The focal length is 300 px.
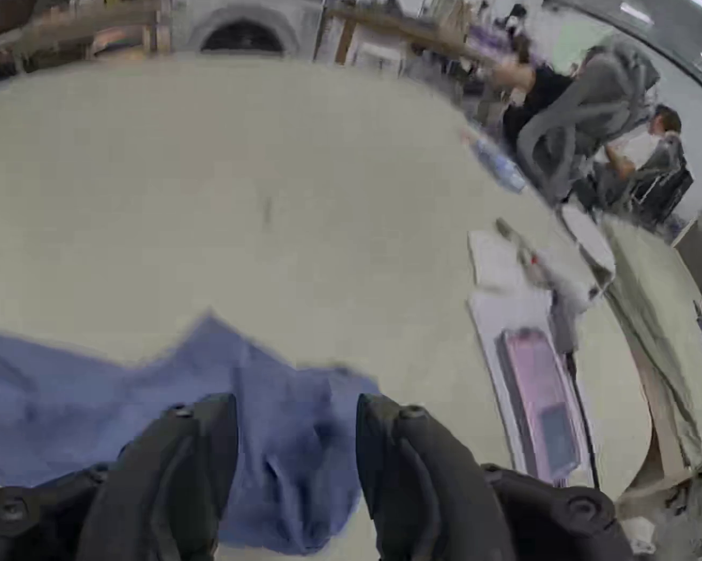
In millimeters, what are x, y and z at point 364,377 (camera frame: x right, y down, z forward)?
(12, 77, 235)

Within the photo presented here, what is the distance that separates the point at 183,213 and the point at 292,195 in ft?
0.418

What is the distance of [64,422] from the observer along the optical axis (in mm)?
125

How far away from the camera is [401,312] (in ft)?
0.937

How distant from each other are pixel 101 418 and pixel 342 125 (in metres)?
0.544

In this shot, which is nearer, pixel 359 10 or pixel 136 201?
pixel 136 201

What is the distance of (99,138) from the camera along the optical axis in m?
0.313

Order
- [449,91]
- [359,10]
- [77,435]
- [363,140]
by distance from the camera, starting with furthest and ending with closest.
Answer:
[449,91]
[359,10]
[363,140]
[77,435]

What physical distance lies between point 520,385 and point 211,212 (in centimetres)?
35.9

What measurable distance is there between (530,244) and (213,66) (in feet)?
2.706

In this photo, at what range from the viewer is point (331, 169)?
0.396 m

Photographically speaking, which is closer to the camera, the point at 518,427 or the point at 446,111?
the point at 518,427

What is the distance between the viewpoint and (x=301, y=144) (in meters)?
0.420

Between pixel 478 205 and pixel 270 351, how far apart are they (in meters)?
0.398

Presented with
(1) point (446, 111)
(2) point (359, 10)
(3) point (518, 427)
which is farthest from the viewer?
(2) point (359, 10)

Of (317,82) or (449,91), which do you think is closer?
(317,82)

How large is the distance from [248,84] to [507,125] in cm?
110.2

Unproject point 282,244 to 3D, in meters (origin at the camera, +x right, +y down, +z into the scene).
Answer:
(-0.067, -0.035, 0.290)

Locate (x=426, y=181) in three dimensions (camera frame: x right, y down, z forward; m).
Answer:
(0.122, -0.152, 0.454)

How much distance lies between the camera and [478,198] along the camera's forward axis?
0.478 meters

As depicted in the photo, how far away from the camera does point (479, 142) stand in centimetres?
68.0

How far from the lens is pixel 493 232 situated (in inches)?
16.54

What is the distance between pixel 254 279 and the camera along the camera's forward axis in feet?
0.845
